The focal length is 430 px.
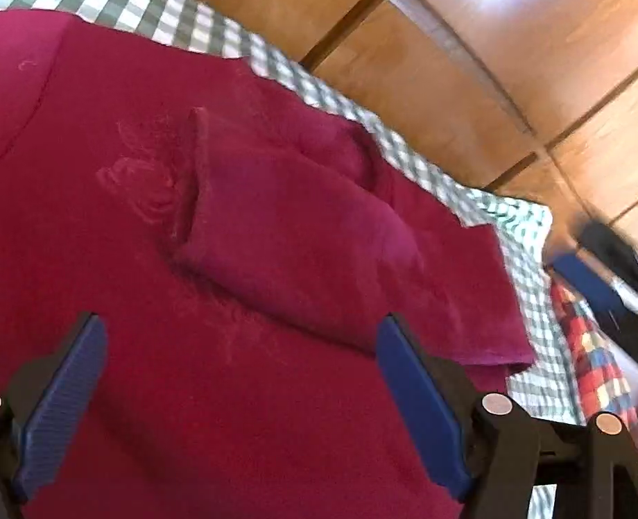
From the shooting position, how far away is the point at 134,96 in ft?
0.650

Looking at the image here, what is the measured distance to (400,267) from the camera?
279 millimetres

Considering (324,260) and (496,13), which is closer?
(324,260)

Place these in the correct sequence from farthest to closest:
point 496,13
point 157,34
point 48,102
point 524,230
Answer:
1. point 524,230
2. point 496,13
3. point 157,34
4. point 48,102

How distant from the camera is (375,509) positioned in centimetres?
18.4

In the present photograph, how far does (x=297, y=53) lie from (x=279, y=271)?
0.330m

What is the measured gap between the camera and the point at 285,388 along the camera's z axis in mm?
184

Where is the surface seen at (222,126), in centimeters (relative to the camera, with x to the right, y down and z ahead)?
(-5.0, -7.0, 21.5)

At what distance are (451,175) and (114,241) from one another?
0.552 meters

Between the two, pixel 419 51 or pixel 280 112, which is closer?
pixel 280 112

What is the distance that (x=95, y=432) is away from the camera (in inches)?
4.82

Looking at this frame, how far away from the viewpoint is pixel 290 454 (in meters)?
0.170

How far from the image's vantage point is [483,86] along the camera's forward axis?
496mm

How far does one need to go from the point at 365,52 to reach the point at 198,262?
37.3cm

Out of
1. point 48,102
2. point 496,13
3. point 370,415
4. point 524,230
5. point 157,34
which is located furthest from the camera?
point 524,230

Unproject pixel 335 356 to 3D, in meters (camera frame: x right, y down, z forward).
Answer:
(0.009, 0.049, 0.212)

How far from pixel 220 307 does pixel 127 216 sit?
0.056m

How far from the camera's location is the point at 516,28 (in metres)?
0.428

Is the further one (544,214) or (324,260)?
(544,214)

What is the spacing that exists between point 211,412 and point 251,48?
0.309 meters

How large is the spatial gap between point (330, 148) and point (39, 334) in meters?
0.237

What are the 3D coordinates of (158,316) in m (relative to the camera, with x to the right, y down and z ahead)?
(-0.061, 0.023, 0.157)

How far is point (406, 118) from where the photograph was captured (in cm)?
52.7
